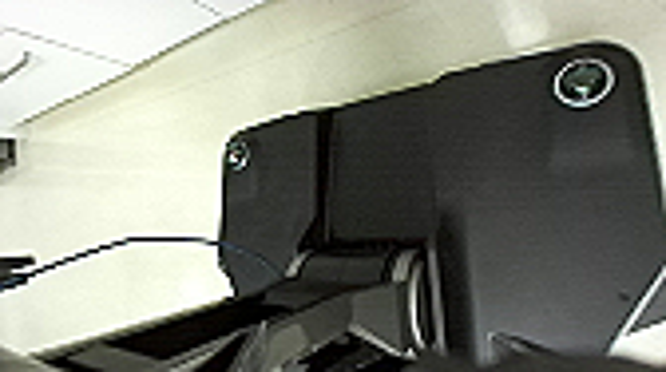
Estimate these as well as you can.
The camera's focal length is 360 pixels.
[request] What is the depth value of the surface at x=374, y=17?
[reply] ~82.5 cm
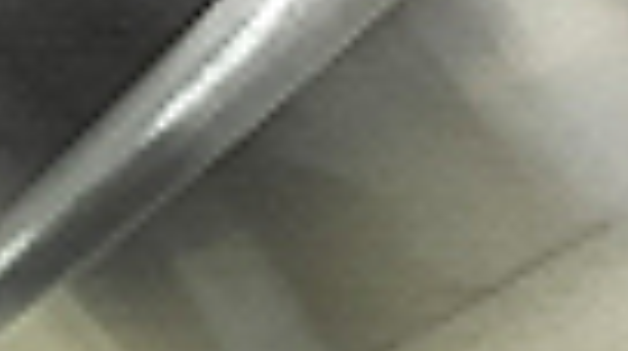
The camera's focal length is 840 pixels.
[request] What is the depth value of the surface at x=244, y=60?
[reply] ~17.7 cm
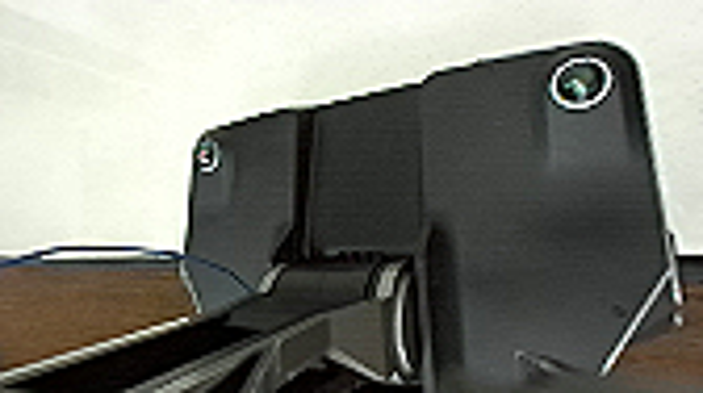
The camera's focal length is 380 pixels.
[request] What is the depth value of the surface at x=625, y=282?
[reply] ~35.5 cm
